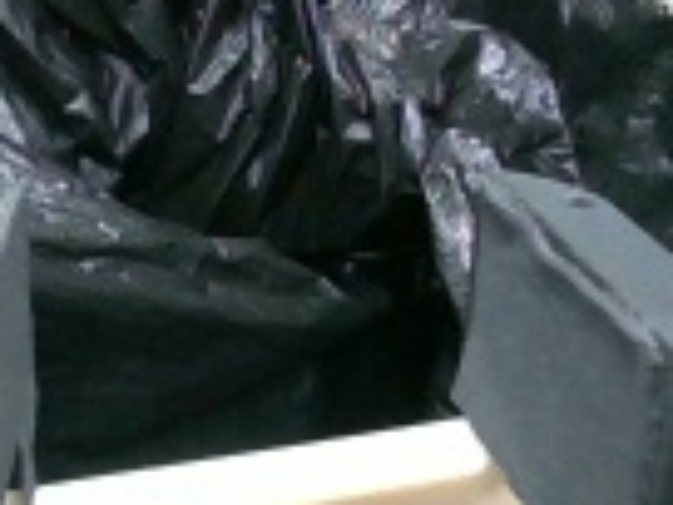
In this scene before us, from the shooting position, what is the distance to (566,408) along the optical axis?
0.087 metres

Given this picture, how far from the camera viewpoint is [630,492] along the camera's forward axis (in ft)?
0.260

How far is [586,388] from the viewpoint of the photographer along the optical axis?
0.084 m

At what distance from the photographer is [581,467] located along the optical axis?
0.280 feet

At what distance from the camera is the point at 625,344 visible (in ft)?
0.257

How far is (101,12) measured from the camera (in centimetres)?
23.9

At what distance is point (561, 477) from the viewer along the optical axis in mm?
88

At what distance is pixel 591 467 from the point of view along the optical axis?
0.084 metres
